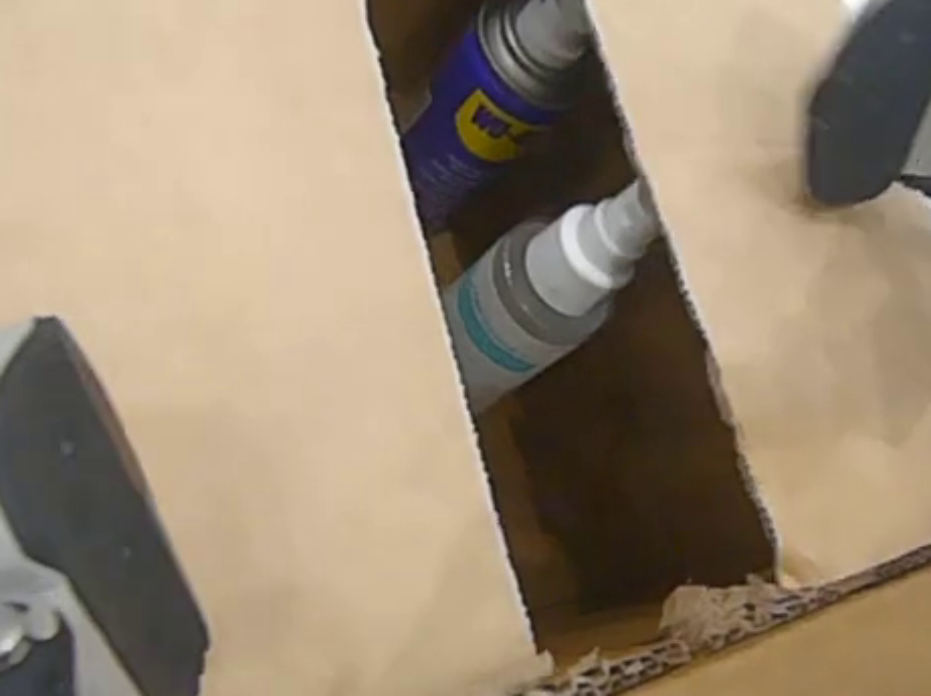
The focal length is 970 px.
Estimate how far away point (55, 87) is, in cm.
15.6
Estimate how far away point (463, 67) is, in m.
0.298
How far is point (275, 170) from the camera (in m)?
0.175
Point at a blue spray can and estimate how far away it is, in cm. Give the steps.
Location: (505, 83)
Endpoints: (443, 63), (535, 138)
Span in the image = √((535 − 443)² + (138 − 63)²) = 119 px
Physical span ≈ 3.7 cm
Depth = focal length × physical span ÷ span in the image = 970 × 3.7 ÷ 119 = 30.2 cm
